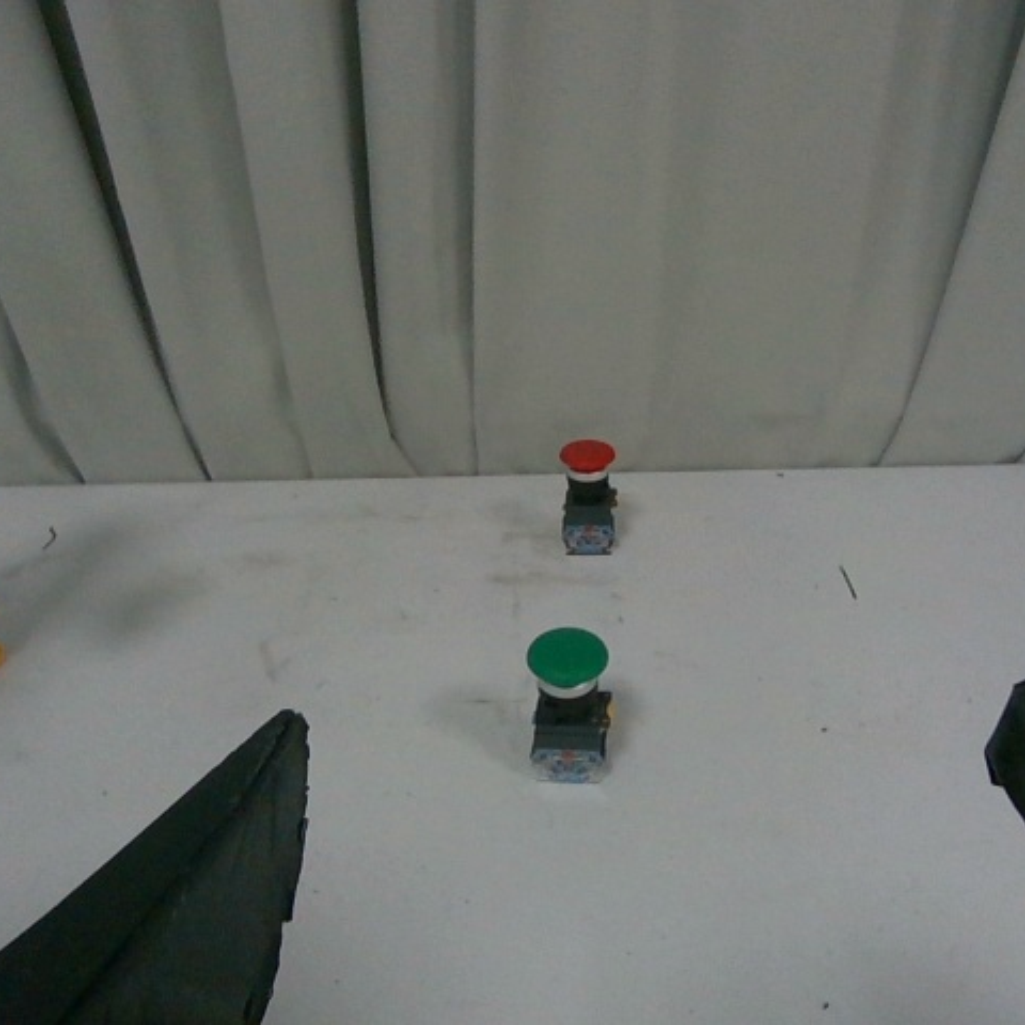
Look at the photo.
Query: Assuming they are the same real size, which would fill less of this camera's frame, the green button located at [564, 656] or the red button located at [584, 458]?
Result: the red button
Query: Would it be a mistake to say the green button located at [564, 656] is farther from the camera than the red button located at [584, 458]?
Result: yes
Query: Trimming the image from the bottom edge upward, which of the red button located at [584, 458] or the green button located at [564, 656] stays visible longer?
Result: the red button
